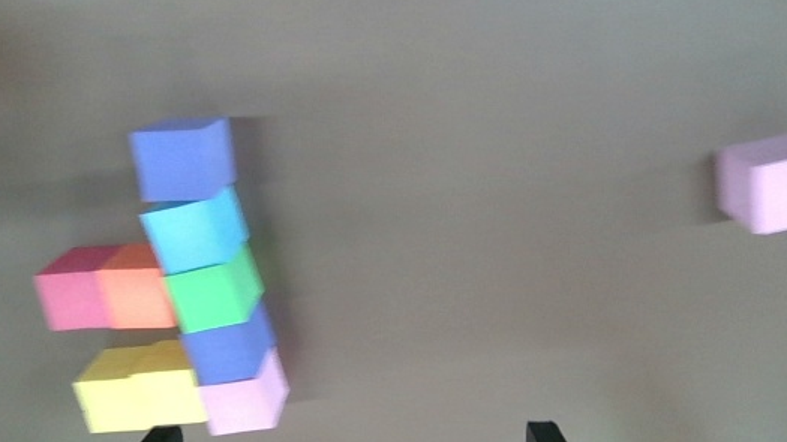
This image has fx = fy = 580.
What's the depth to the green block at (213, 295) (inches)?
approx. 20.5 in
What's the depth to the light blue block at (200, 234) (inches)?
approx. 19.7 in
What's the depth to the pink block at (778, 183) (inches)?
approx. 18.1 in
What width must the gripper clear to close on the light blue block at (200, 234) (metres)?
approx. 0.058 m
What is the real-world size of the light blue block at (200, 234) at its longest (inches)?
approx. 3.4 in
